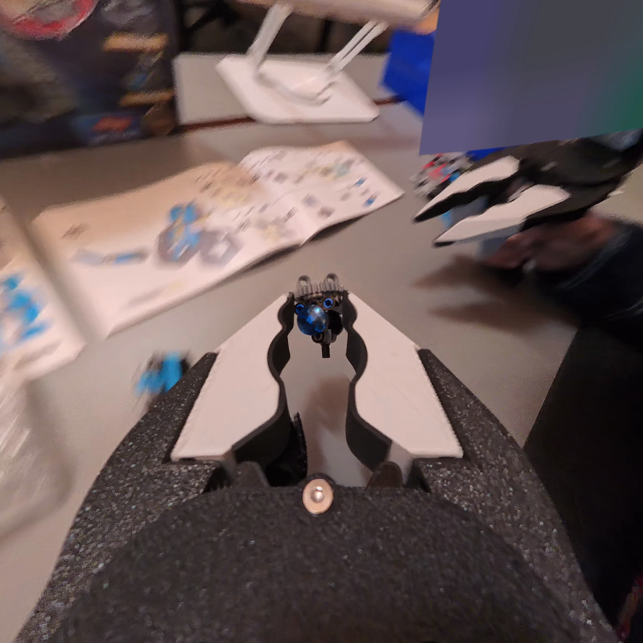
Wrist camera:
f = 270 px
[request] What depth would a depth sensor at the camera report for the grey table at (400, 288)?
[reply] Around 11.4 inches.
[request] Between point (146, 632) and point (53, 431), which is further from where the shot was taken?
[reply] That would be point (53, 431).
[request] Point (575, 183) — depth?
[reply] Depth: 8.4 inches.
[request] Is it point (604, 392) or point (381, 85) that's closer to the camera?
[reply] Point (604, 392) is closer.
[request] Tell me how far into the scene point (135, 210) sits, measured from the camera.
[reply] It's 9.7 inches away.
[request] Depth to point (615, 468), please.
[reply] Point (615, 468) sits about 8.6 inches away.
